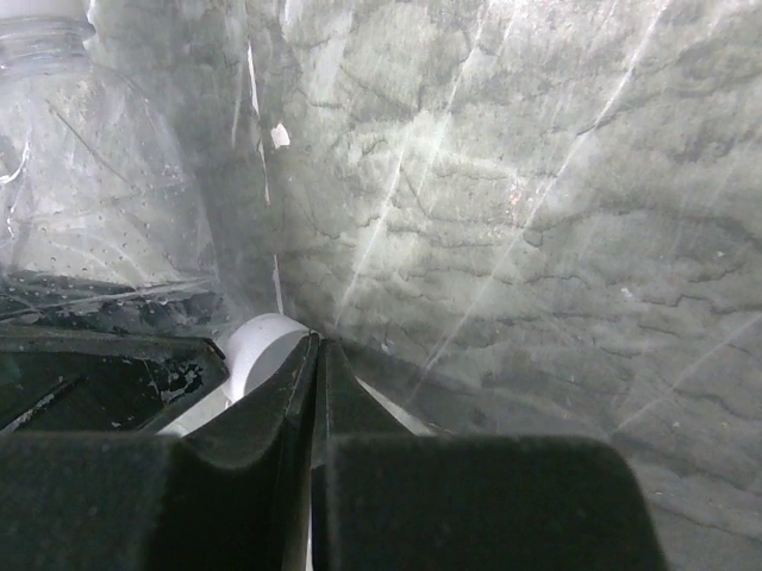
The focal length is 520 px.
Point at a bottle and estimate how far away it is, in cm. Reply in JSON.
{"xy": [76, 190], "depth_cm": 12.0}
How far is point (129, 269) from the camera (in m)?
0.13
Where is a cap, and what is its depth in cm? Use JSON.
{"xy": [258, 347], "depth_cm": 14.2}
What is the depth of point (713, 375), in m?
0.08
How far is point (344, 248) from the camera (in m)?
0.13
